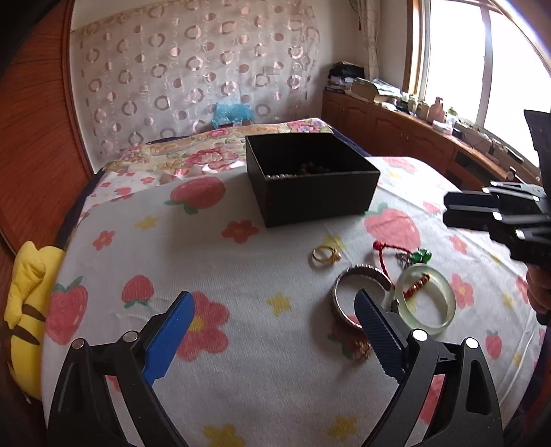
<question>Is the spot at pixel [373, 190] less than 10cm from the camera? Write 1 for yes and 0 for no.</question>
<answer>0</answer>
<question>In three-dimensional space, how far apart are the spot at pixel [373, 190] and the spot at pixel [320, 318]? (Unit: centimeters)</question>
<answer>Roughly 14.9cm</answer>
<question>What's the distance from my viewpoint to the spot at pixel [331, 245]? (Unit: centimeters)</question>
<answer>Roughly 19.6cm</answer>
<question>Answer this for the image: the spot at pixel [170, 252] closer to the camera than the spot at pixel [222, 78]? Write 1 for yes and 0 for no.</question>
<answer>1</answer>
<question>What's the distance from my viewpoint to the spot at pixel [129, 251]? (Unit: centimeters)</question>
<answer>Roughly 18.3cm</answer>
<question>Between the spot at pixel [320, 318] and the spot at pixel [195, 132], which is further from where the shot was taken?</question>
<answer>The spot at pixel [195, 132]</answer>
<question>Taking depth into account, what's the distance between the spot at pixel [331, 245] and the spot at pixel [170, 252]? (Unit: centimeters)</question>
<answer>Roughly 15.4cm</answer>
